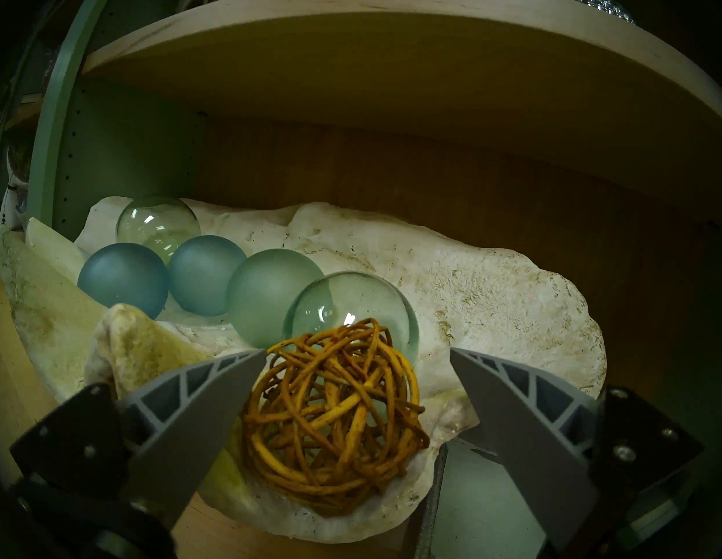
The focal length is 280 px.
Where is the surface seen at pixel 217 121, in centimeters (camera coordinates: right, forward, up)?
(-27.5, 49.6, 30.5)

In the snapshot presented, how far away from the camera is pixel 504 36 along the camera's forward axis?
12.6 cm

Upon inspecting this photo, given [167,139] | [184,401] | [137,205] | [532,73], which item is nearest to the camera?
[184,401]

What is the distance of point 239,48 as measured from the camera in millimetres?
204

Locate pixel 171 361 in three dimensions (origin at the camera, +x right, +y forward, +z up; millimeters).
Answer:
(-67, 92, -29)

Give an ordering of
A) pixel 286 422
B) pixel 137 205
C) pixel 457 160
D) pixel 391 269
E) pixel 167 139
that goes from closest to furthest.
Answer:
pixel 286 422 → pixel 391 269 → pixel 137 205 → pixel 457 160 → pixel 167 139

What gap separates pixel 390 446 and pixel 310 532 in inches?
2.38

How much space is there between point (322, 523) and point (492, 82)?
28.4 centimetres

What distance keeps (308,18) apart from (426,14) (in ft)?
0.248

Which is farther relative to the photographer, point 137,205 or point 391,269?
point 137,205

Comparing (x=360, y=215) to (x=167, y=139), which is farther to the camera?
(x=167, y=139)

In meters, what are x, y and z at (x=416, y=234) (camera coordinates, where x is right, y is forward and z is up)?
(0.055, 0.277, 0.045)

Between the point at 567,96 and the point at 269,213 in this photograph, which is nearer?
the point at 567,96

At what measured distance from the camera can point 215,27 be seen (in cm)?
17.0

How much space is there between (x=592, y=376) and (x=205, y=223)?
1.590ft

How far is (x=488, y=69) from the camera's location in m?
0.167

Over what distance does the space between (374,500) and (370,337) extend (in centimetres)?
7.0

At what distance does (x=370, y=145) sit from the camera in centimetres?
41.5

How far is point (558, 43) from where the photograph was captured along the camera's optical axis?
4.51 inches

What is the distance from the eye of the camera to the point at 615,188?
31.6 cm

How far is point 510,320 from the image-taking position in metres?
0.197

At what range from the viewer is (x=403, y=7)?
129 mm

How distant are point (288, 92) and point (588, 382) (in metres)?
0.387
